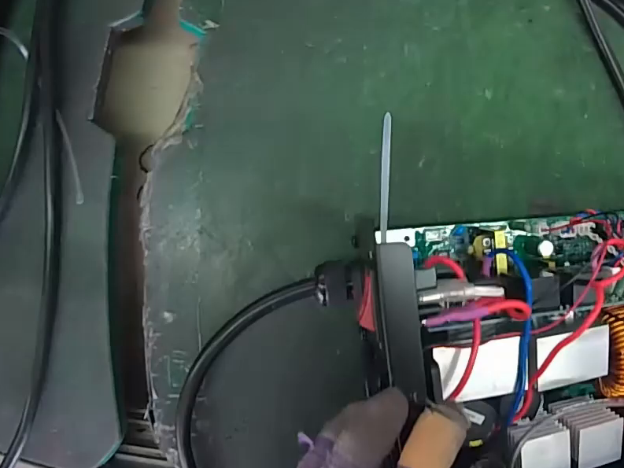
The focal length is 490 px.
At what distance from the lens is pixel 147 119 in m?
0.388

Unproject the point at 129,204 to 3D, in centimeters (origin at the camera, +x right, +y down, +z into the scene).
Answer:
(-15.0, -2.1, 37.2)

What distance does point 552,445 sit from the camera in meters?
0.237

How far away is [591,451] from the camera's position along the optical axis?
237 millimetres

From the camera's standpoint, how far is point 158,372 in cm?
32.6

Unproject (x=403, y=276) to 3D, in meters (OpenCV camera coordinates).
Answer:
(0.037, 0.017, 0.193)

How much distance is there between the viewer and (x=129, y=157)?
0.383 meters

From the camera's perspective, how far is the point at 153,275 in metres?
0.324

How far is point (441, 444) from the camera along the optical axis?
17.3cm

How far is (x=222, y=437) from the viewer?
0.326m

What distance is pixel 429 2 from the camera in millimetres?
316

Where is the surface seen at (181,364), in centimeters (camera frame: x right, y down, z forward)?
(-9.7, 8.9, 32.5)

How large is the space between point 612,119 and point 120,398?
441 mm
